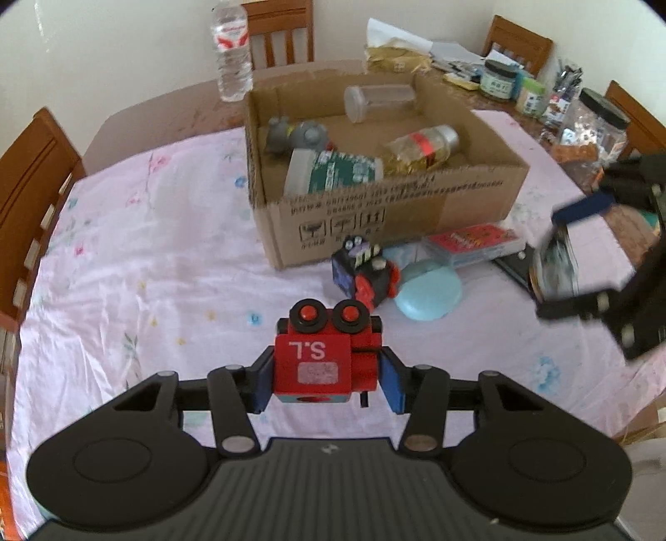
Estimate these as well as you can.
What distance is the red card box at x=473, y=241 from the camera at?
24.7 centimeters.
Along the viewing direction, how far away is the black-and-red toy train at x=366, y=269?
20.7 centimeters.
Quick one: the green-labelled tub at x=333, y=173 nearer the lens than the grey toy at x=294, y=135? Return a boolean.
True
Which one's nearer, the gold jar at x=425, y=146 or the light blue oval case at x=431, y=291?
The light blue oval case.
Compute the depth of the pink floral cloth at x=146, y=258 in camera coordinates.
26.8 centimeters.
